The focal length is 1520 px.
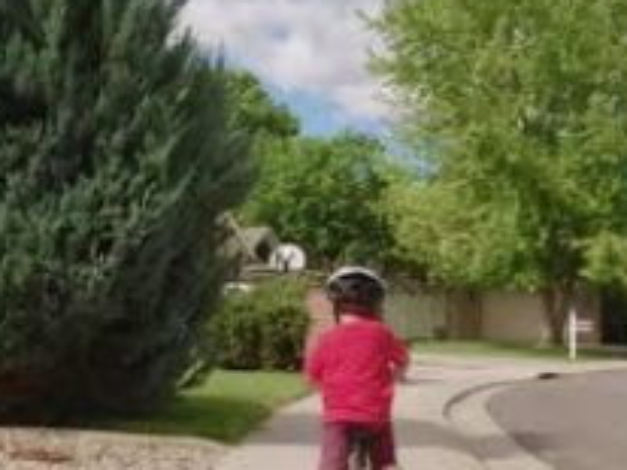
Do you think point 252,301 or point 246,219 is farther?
point 246,219

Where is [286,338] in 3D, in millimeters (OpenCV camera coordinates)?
(-491, 1805, 26746)

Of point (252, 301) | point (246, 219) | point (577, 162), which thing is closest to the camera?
point (252, 301)

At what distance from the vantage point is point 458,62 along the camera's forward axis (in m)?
49.3

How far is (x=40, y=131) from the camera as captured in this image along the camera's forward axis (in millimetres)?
11676

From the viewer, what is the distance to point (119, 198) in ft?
38.3

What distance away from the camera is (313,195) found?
6067cm

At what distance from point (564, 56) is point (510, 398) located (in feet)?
81.2

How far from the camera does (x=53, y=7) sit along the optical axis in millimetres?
11798

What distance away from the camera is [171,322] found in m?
12.4

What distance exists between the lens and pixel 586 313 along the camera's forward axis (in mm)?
58991

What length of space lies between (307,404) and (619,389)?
10741mm

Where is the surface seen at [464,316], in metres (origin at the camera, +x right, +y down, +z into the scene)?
(5.82, 3.19, 60.17)

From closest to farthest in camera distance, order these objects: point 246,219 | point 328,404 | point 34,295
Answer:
point 328,404 < point 34,295 < point 246,219

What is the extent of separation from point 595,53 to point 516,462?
3612cm

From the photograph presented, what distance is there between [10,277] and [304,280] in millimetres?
17184

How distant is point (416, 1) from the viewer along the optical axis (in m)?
50.1

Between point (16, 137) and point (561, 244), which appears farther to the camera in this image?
point (561, 244)

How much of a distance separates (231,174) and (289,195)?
48015mm

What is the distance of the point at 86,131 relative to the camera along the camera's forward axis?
11.8m

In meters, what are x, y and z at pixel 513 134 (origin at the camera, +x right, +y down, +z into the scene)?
(6.02, -3.04, 47.28)

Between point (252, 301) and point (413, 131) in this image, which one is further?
point (413, 131)

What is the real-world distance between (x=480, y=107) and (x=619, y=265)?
6.37 metres
